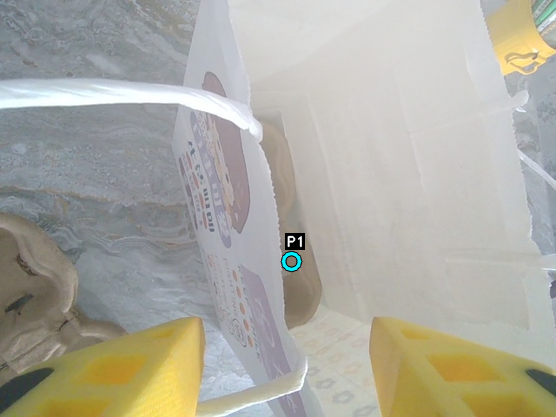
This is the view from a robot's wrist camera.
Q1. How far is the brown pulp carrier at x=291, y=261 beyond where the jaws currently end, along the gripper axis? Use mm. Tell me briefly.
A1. Around 241 mm forward.

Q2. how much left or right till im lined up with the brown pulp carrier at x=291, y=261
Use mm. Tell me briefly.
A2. My estimate is 6 mm to the right.

